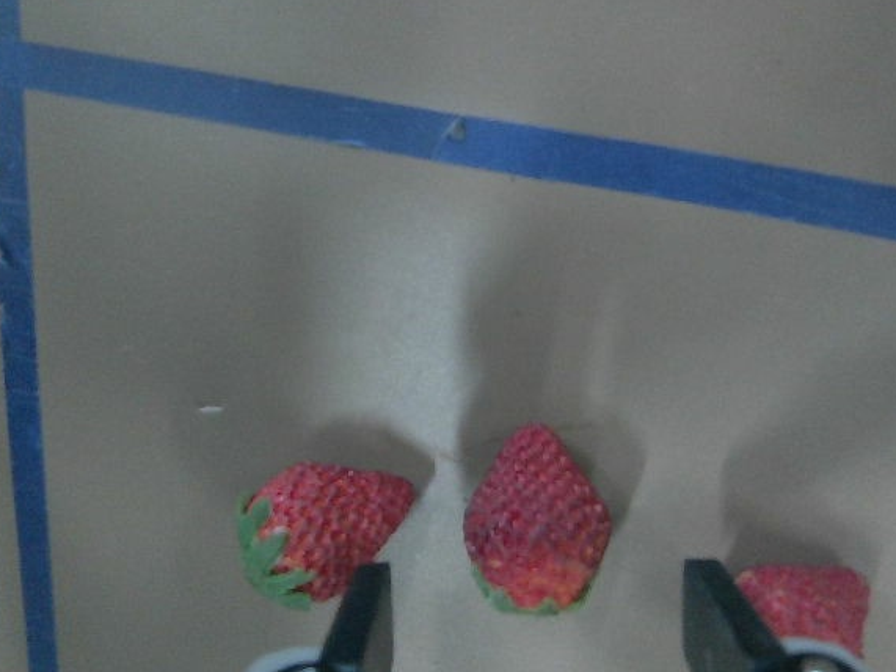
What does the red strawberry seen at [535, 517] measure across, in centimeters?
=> Approx. 3.0 centimeters
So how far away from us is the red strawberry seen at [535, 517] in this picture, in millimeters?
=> Approx. 147 millimeters
